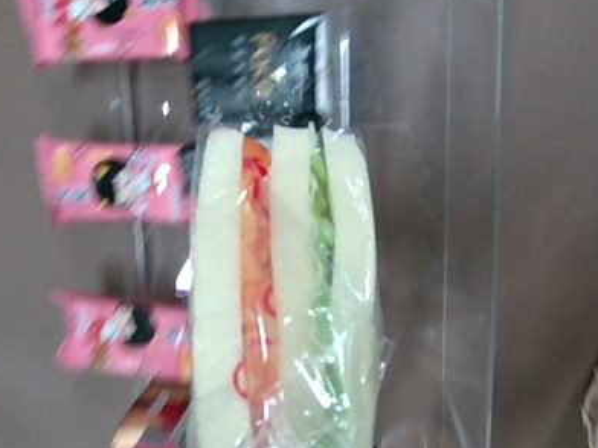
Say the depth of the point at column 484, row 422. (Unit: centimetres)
Estimated at 44.2 centimetres.
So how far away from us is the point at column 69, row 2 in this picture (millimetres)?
The camera is 375 millimetres from the point at column 69, row 2.
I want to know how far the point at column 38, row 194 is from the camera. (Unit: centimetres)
I'd estimate 46.8 centimetres.
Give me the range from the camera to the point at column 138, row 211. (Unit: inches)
Close to 15.3 inches.
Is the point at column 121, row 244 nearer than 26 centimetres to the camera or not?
No.
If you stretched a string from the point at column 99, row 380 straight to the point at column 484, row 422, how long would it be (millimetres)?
~312 millimetres
